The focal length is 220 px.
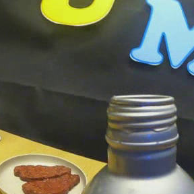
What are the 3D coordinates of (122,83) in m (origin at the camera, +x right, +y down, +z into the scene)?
(0.082, -0.053, 0.728)

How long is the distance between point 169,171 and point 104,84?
66.3 centimetres

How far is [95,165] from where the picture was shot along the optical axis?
0.598m

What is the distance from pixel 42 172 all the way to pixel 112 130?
1.487 feet

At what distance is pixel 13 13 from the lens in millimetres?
813

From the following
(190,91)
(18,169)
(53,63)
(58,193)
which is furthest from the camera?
(53,63)

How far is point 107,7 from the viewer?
73.3 centimetres

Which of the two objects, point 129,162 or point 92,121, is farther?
point 92,121

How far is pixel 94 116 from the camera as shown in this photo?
748 mm

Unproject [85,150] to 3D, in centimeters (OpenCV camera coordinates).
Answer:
(-4.3, 21.3, 75.8)

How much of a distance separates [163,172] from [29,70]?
786mm

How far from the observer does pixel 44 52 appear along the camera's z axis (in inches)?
30.92

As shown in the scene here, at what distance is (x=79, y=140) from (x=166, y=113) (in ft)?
2.313

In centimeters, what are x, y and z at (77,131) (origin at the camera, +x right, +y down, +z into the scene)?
(-7.1, 13.6, 76.2)

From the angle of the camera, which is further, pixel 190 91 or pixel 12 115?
pixel 12 115

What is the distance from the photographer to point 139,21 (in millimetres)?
712

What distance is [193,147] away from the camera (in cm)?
67.3

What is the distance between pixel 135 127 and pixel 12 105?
2.665 ft

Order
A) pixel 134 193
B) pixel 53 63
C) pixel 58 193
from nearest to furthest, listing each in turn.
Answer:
pixel 134 193, pixel 58 193, pixel 53 63

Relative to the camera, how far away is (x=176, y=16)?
0.685 m

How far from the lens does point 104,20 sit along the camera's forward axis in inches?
29.01

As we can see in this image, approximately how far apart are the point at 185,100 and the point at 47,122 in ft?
1.602
